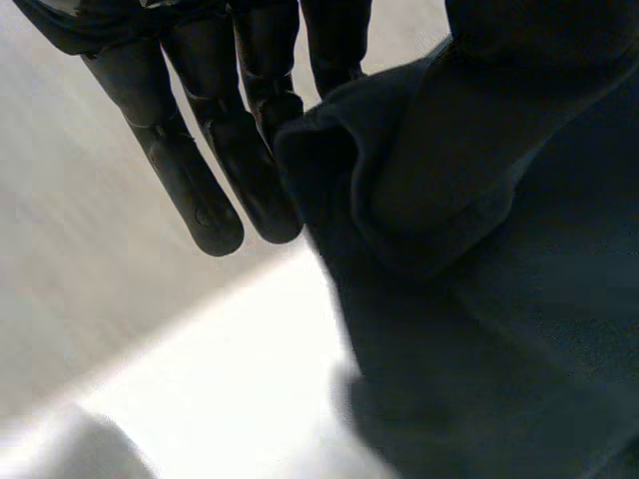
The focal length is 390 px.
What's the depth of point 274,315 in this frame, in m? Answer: 0.494 m
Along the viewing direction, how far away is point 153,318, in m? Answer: 0.589 m
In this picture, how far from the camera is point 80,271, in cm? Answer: 53.8 cm
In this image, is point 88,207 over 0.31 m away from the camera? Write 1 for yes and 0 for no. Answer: 1
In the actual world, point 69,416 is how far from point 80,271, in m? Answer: 0.187 m
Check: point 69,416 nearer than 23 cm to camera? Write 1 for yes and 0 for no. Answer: 0
